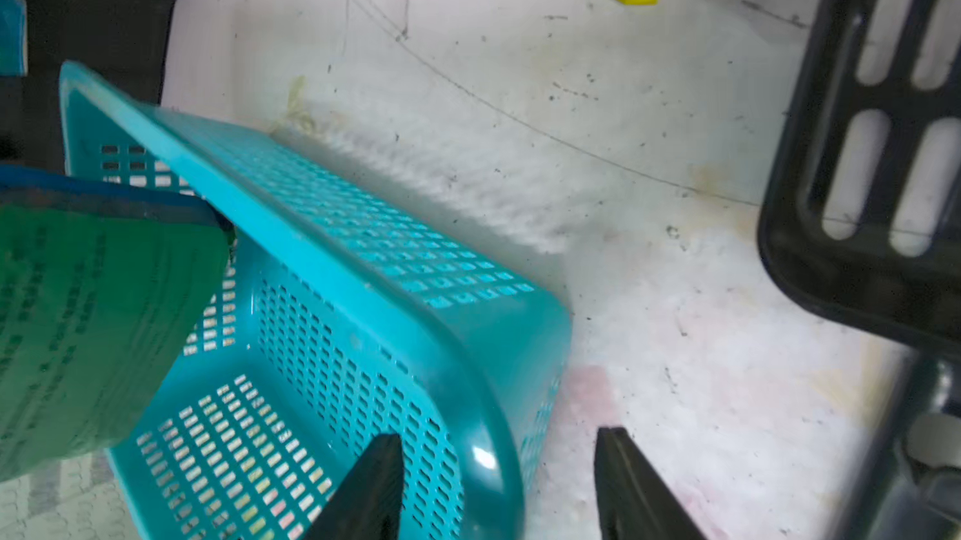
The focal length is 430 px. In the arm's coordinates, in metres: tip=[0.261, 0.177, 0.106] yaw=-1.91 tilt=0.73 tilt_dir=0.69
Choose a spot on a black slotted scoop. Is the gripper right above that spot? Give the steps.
Black slotted scoop: pixel (954, 97)
Going straight down, the gripper lands at: (497, 455)
Offset right in the picture ≈ 0.078 m
Offset up in the picture ≈ 0.076 m
Picture right, in the arm's axes = (cos(yaw), sin(yaw)) = (cos(-1.91), sin(-1.91)) = (-0.333, -0.943)
Picture up, in the arm's axes = (-sin(yaw), cos(yaw)) = (0.943, -0.333)
Move = offset right × picture right + offset up × picture up = 0.078 × (-0.333, -0.943) + 0.076 × (0.943, -0.333) = (0.046, -0.099) m
Target = tip + move = (0.261, 0.177) + (0.046, -0.099) = (0.307, 0.078) m
Distance to move = √(0.046² + (-0.099)²) = 0.109 m
Lined up (within 0.02 m)? 0.109 ≥ 0.02, so no
